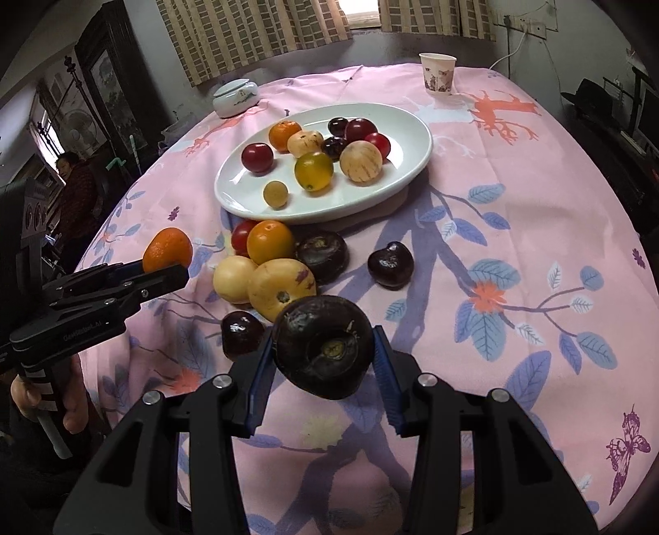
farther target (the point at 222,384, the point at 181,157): the point at 181,157
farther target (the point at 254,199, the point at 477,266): the point at 254,199
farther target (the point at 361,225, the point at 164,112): the point at 164,112
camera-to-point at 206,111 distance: 124.0 cm
